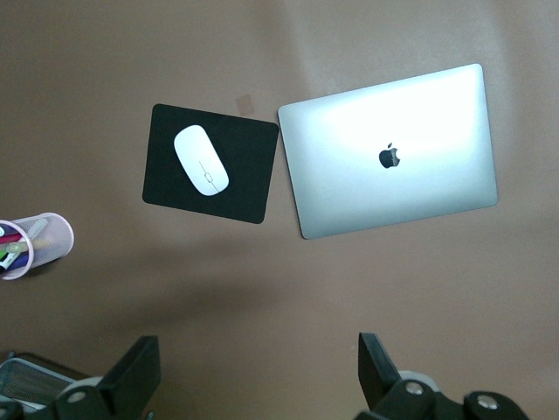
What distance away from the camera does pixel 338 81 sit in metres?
0.508

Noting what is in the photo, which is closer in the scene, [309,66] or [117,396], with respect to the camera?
[117,396]

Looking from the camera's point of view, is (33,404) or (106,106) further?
(33,404)

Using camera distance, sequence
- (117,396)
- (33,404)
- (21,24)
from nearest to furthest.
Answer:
(117,396) → (21,24) → (33,404)

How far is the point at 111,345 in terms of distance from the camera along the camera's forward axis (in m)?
0.611

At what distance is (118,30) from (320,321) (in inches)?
22.41

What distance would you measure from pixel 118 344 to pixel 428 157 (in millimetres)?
618

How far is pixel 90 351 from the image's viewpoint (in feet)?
2.022

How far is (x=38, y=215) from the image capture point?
0.573 m

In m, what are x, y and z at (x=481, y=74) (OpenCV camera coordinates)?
(0.290, -0.202, 0.487)

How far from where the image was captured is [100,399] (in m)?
0.103

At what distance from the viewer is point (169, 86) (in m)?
0.530

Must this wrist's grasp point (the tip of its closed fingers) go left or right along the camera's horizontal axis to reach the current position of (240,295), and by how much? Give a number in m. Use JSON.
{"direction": "left", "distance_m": 0.060}

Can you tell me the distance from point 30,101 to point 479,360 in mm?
858

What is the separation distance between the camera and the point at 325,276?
0.557 m

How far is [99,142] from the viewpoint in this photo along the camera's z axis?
0.554 m

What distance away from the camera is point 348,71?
0.505 meters

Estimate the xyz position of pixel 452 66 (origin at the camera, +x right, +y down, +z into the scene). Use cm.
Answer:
(24.9, -21.5, 49.2)

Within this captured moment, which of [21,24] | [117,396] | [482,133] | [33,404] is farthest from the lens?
[33,404]

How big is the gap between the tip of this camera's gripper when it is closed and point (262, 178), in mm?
395

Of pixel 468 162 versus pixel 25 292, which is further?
pixel 25 292

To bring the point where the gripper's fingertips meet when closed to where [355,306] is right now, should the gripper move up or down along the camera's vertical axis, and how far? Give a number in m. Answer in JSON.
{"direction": "down", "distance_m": 0.091}

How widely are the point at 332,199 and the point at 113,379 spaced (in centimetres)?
44.7

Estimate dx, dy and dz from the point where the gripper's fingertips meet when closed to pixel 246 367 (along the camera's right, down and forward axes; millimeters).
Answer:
(-52, 209, 431)

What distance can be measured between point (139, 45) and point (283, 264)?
0.415 metres

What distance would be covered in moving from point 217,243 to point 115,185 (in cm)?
19.7

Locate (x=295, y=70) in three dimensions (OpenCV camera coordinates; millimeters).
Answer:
(20, -217, 511)
